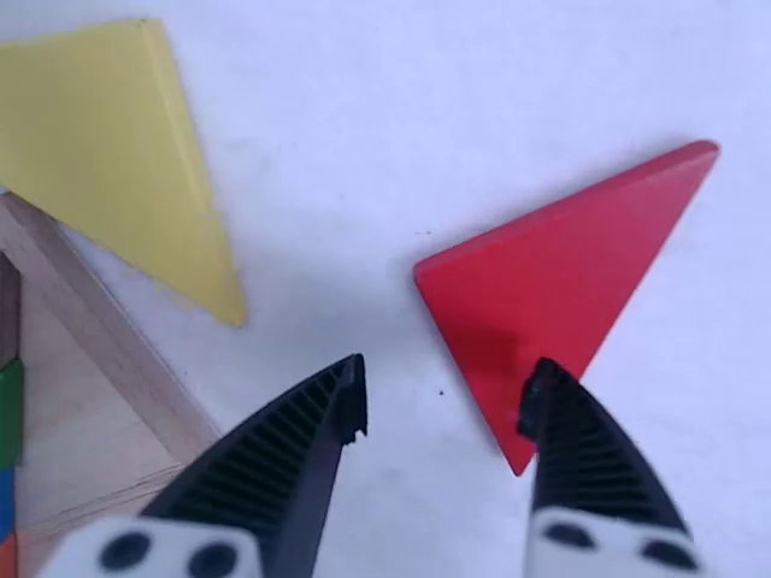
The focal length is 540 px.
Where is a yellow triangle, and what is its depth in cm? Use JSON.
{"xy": [100, 149], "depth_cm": 11.6}
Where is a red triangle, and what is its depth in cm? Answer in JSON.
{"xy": [539, 285], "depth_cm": 12.9}
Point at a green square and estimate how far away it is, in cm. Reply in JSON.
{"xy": [12, 376], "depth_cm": 14.8}
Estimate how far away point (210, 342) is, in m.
0.146
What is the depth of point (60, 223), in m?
0.131
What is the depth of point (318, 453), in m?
0.101
